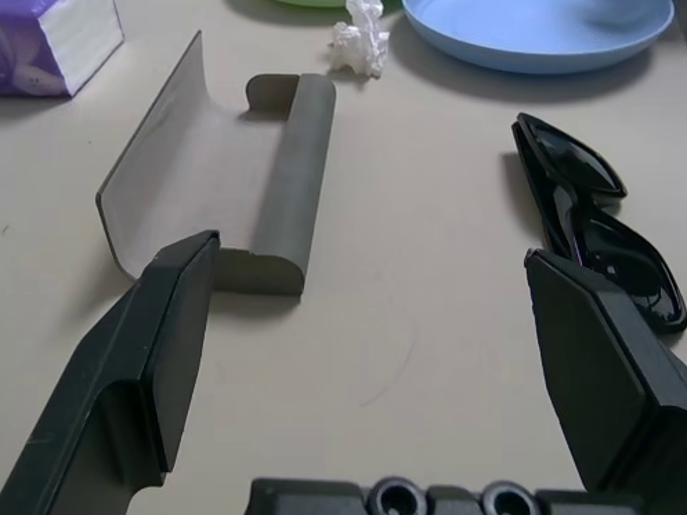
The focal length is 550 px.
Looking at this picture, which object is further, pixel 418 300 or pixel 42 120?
pixel 42 120

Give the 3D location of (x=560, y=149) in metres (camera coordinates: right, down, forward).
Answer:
(0.112, -0.056, 0.285)

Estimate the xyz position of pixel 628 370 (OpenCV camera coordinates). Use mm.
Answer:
(44, 17, 86)

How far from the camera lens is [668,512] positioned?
0.083 m

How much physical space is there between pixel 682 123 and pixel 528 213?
13.7 cm

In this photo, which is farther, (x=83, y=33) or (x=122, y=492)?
(x=83, y=33)

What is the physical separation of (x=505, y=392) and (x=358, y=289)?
7.5 cm

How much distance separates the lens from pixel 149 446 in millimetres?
86

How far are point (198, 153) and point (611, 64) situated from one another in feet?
0.950

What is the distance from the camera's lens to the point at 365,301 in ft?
0.794

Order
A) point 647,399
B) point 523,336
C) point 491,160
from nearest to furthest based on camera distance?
point 647,399 < point 523,336 < point 491,160

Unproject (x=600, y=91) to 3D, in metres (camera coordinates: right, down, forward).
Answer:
(0.169, -0.109, 0.359)

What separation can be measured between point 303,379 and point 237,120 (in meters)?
0.188

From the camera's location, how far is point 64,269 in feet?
0.841

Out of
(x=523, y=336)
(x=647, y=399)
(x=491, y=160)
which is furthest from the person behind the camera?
(x=491, y=160)

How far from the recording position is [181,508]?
184mm

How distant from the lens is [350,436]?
201mm

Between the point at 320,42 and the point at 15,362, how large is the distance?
308mm

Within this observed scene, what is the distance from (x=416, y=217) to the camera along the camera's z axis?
0.279m

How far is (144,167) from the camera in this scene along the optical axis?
0.249m

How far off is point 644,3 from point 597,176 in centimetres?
22.6

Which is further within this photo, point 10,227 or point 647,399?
point 10,227

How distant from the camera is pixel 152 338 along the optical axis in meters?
0.085
